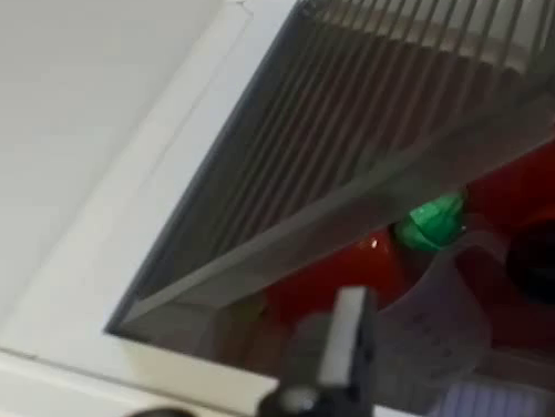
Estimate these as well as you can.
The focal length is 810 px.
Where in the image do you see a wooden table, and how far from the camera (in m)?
I don't see a wooden table.

Is distance camera to the point at column 535, row 404 smaller than 0.3m?
no

